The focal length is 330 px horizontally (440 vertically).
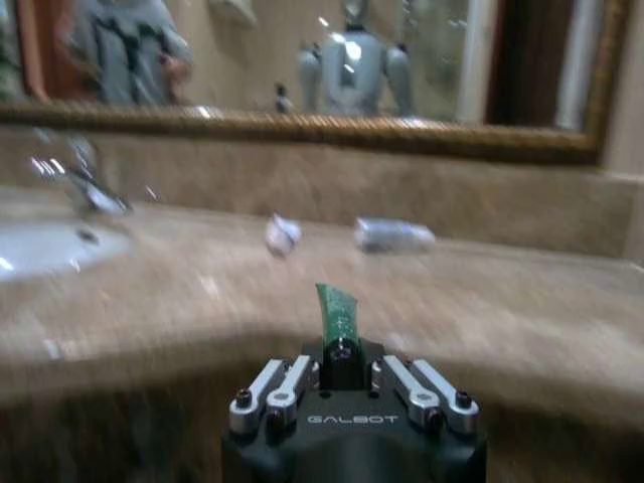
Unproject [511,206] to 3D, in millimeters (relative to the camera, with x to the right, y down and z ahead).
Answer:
(368, -60, 638)

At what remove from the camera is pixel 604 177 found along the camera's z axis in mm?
597

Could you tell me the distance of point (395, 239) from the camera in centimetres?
60.2

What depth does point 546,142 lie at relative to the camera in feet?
1.962

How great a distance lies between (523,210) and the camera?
2.083 ft

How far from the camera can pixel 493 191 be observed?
0.640 m

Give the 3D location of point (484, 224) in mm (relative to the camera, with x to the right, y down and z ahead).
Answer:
(322, -34, 653)

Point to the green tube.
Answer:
(336, 317)

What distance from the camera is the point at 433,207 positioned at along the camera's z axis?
0.668 meters

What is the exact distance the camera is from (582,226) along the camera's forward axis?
2.025 ft

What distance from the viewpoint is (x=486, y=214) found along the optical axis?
2.129 feet

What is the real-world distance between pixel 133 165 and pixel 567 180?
0.950m
